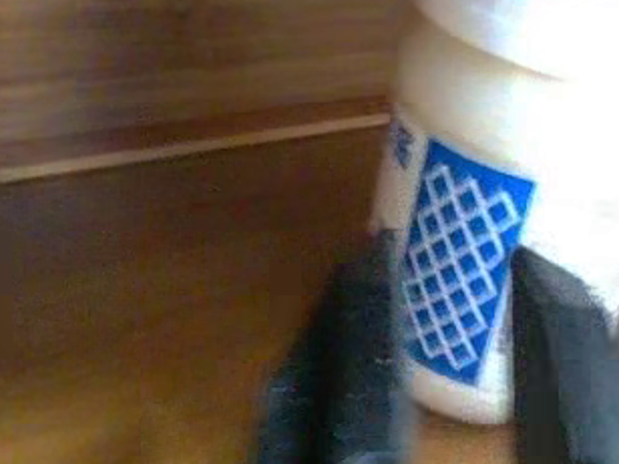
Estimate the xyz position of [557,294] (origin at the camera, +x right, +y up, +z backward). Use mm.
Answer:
(29, -7, -91)

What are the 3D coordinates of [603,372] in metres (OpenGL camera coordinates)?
(0.030, -0.015, -0.079)

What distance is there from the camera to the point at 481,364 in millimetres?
128

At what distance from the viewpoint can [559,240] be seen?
5.15 inches

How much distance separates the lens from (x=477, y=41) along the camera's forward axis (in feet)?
0.399

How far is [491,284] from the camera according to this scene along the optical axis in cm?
12.5

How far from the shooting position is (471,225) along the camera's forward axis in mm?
131

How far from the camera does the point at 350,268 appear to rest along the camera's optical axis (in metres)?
0.099

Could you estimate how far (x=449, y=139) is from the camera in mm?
131

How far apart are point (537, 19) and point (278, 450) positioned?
0.075 meters

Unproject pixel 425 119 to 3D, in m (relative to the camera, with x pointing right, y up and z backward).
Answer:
(0.020, 0.019, -0.134)

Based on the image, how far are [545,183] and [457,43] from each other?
2.7cm

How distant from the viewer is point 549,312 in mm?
87

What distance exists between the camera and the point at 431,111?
0.133 metres
